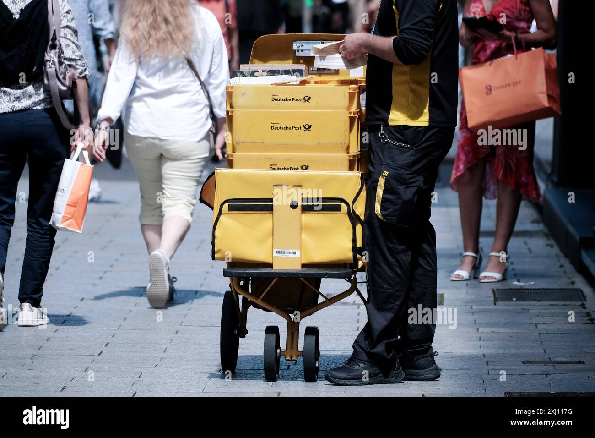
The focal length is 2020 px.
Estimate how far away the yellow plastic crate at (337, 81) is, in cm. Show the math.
Edge pixels: (302, 81), (365, 82)
Real size ≈ 31.1 cm
Size in pixels = √((365 − 302)² + (82 − 81)²) = 63 px
Distance from the camera = focal length × real size ÷ size in pixels = 2020 × 31.1 ÷ 63 = 997.2 cm
